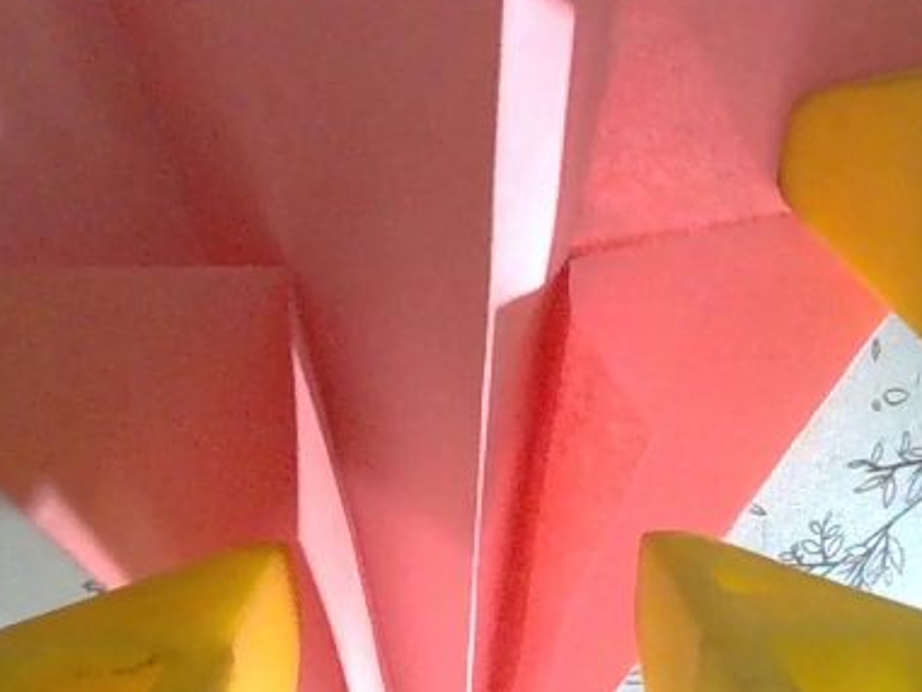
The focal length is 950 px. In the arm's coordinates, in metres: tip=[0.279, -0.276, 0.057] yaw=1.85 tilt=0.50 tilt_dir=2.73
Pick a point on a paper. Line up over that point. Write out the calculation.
Paper: at (231, 18)
Going straight down, the gripper lands at: (423, 527)
Gap right in the image ≈ -0.019 m
Gap up in the image ≈ 0.057 m
Image right, in the arm's axes = (cos(yaw), sin(yaw)) = (cos(1.85), sin(1.85)) = (-0.276, 0.961)
Image up, in the arm's axes = (-sin(yaw), cos(yaw)) = (-0.961, -0.276)
Move = gap right × image right + gap up × image up = -0.019 × (-0.276, 0.961) + 0.057 × (-0.961, -0.276) = (-0.050, -0.034) m
New position = tip + move = (0.279, -0.276) + (-0.050, -0.034) = (0.229, -0.310) m
Length of the move = √((-0.050)² + (-0.034)²) = 0.060 m
Lined up before the move (within 0.02 m)? 0.060 ≥ 0.02, so no
